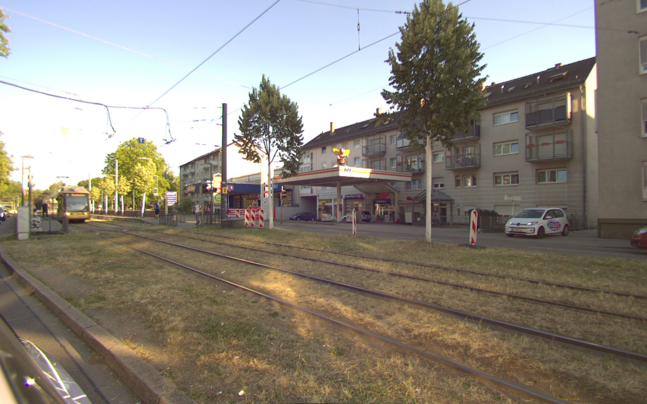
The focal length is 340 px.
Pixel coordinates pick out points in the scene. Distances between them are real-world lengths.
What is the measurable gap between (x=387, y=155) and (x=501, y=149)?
46.3 feet

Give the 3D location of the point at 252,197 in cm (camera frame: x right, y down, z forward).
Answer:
(-1431, -81, 7289)

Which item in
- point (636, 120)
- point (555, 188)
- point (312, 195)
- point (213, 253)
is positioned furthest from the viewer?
point (312, 195)

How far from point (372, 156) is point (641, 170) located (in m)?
31.4

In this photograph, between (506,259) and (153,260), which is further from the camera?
(153,260)

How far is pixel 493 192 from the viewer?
110 feet

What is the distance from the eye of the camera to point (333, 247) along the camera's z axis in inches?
472

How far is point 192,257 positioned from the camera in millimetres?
9982

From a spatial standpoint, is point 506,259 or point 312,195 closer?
point 506,259

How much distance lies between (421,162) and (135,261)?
114 ft

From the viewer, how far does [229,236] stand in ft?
55.4

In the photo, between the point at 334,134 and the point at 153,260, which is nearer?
the point at 153,260

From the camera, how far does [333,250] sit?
11170 millimetres

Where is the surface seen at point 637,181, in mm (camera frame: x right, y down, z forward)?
(13963, -802, 14701)

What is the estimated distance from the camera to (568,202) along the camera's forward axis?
93.9 feet

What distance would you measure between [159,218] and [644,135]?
31.2 metres

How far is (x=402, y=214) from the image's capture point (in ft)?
129

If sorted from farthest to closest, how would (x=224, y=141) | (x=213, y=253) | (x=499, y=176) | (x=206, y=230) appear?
(x=499, y=176), (x=224, y=141), (x=206, y=230), (x=213, y=253)

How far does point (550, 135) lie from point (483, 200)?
797cm

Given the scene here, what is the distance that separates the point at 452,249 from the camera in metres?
10.2

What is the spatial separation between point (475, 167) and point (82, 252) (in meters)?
34.1

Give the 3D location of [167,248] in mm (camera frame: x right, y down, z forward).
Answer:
(-5470, 1676, 12171)

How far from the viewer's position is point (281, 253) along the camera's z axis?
35.2 feet
